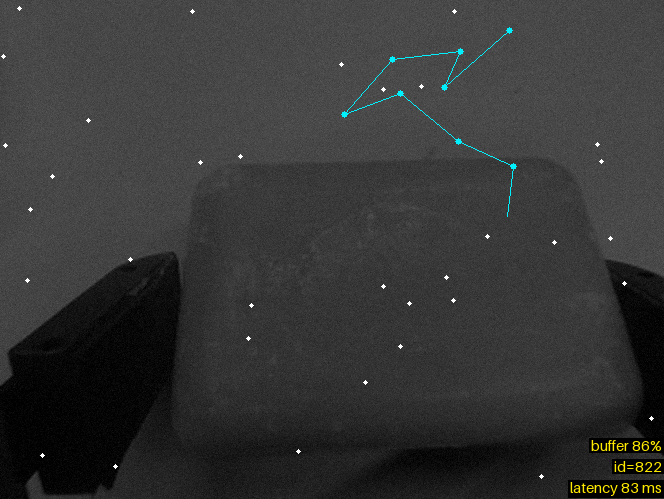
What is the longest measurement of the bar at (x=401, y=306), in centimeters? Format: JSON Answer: {"estimate_cm": 6.9}
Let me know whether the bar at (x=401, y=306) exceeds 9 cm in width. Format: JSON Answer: {"estimate": false}
